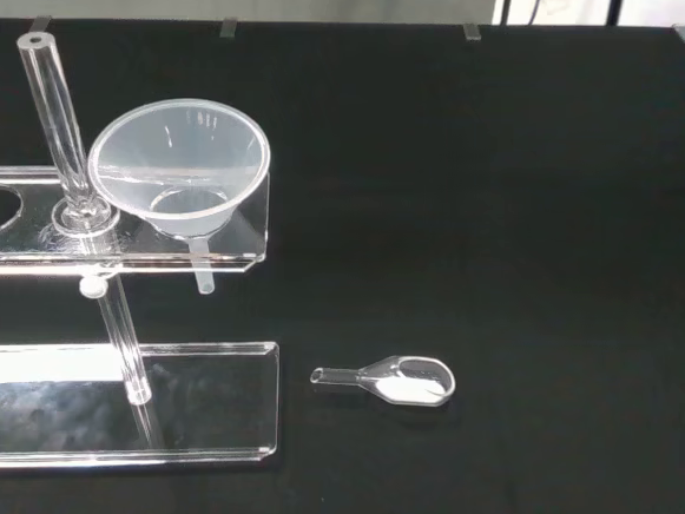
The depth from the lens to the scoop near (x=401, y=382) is 53.2 cm.
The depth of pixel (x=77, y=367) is 54.4 cm.
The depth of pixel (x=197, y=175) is 41.3 cm.
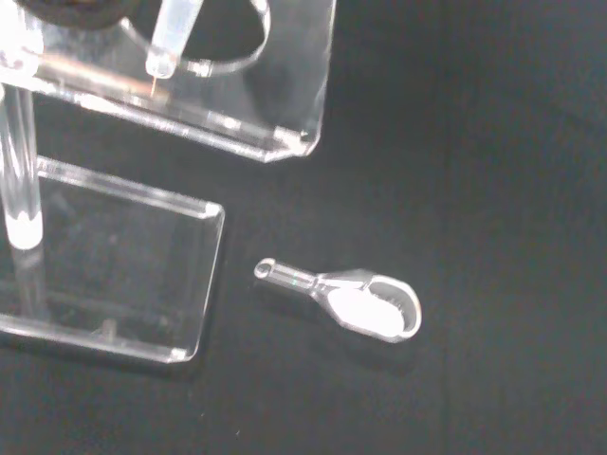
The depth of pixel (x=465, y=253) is 41.2 cm.
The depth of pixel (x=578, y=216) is 47.1 cm.
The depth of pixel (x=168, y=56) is 15.9 cm.
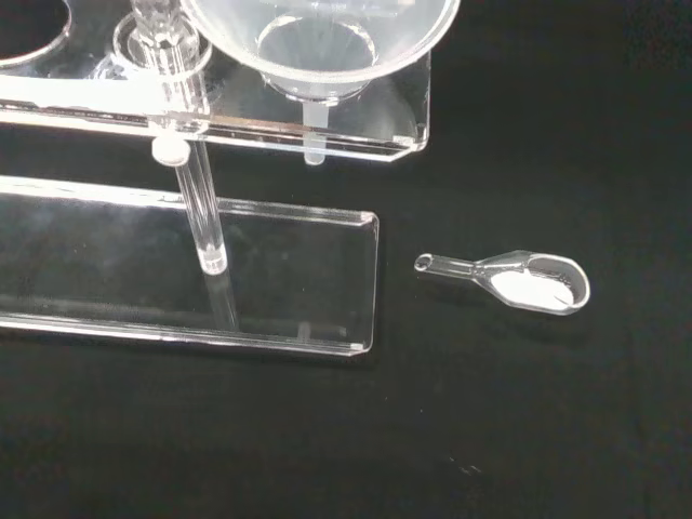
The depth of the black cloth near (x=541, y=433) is 37.5 cm.
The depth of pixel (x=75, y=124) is 23.5 cm.
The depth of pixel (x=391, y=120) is 23.5 cm.
